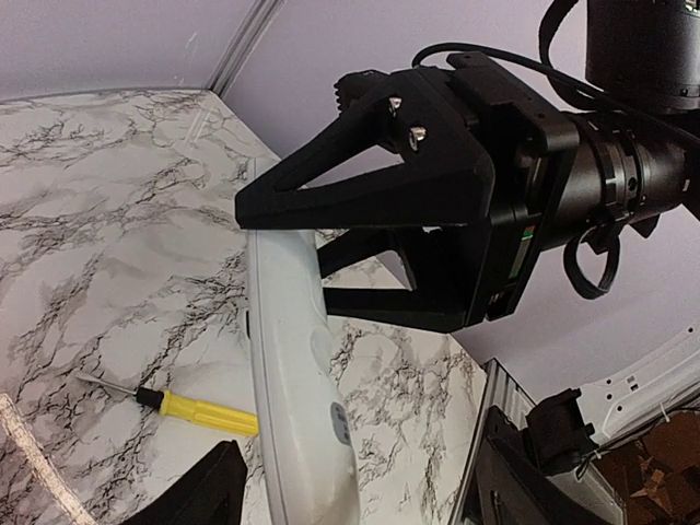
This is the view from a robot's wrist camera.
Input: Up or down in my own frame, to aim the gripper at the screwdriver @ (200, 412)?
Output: down
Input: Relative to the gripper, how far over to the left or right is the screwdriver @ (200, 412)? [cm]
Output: 11.7 cm left
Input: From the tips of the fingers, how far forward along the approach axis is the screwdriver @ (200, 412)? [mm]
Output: 115 mm
